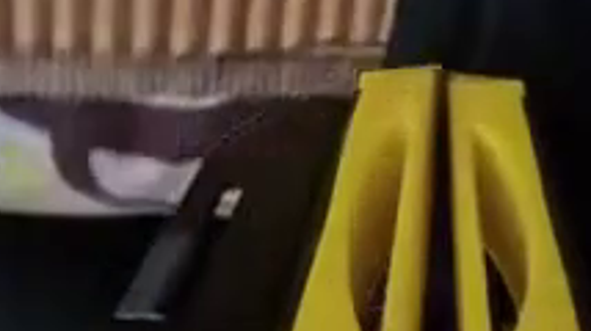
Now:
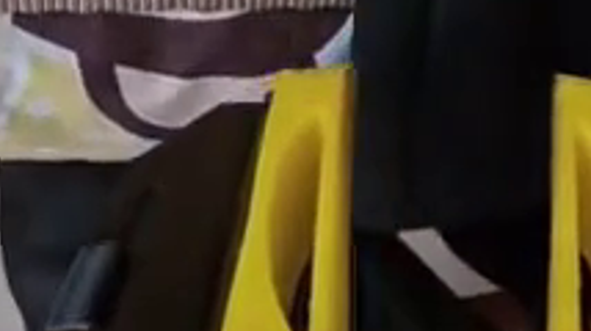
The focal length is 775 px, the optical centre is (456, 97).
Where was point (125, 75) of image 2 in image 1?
[100, 157]
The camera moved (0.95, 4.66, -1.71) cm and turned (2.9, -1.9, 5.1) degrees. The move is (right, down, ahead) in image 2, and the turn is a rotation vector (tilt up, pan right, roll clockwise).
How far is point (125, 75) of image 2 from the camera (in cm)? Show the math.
In image 1: (100, 157)
Lens distortion: too large to triangulate
Estimated depth ≈ 24.2 cm
